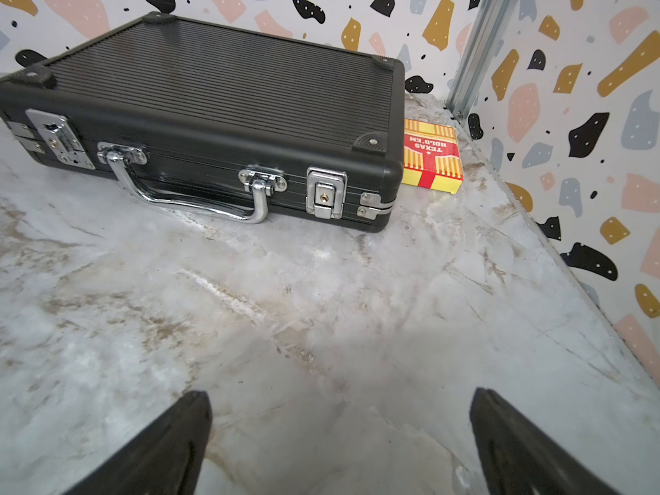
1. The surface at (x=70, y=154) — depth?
0.22 meters
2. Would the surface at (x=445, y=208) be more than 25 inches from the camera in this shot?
no
